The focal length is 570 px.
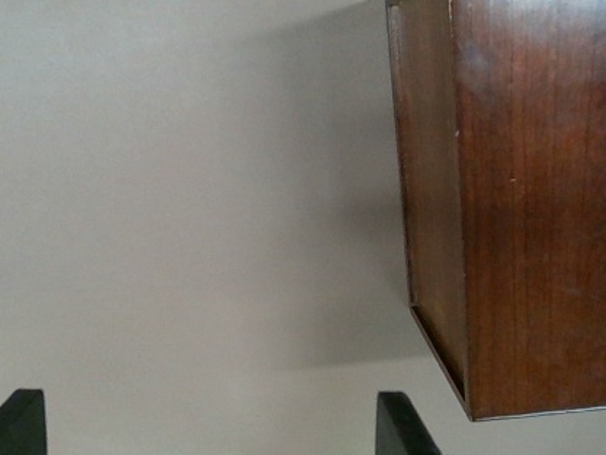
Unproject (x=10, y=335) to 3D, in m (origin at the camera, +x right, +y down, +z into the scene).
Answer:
(-0.354, 0.131, 0.654)

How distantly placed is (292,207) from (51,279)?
0.295 meters

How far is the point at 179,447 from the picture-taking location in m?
0.707

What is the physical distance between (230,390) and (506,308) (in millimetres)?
373

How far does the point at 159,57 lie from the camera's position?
57.4cm

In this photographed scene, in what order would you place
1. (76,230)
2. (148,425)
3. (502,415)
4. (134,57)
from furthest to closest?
(148,425) → (76,230) → (134,57) → (502,415)

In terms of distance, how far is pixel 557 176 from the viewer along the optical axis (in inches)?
16.18

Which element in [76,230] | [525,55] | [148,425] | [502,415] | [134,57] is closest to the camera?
[525,55]

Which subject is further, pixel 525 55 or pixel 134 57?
pixel 134 57

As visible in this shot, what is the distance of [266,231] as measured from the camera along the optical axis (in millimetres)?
633

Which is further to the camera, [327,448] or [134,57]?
[327,448]

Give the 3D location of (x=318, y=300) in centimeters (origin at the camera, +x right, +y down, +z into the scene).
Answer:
(1.7, 8.3, 65.9)

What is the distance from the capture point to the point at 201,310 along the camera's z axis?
65.7 cm

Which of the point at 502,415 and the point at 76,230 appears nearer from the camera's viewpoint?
the point at 502,415

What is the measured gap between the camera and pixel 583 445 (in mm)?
726

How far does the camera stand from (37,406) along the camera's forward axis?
141 mm

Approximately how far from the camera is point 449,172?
431 millimetres

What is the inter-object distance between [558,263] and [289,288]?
0.304 metres

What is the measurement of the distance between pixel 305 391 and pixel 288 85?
36.4 cm

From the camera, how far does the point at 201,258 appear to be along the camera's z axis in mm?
638

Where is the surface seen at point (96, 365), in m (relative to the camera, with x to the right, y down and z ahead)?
(-0.252, 0.169, 0.670)

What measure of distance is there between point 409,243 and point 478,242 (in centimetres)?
21.0

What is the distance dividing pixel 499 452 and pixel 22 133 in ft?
2.231
